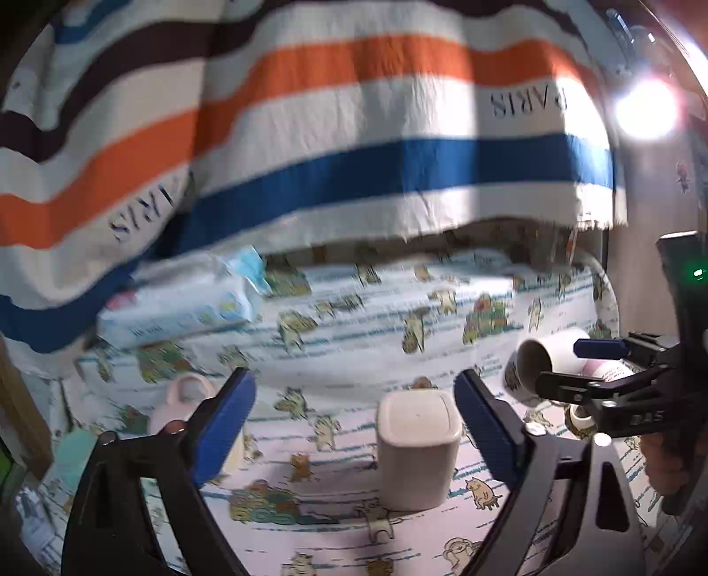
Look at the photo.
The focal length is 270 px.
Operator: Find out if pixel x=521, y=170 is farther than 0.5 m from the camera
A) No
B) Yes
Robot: A)
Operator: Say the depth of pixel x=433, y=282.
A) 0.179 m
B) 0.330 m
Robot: B)
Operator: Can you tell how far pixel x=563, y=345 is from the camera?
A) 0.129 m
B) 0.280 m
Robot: B)
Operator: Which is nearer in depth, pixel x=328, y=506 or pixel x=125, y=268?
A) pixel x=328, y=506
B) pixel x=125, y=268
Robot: A)
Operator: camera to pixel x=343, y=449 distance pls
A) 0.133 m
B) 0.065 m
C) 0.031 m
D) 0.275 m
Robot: D)
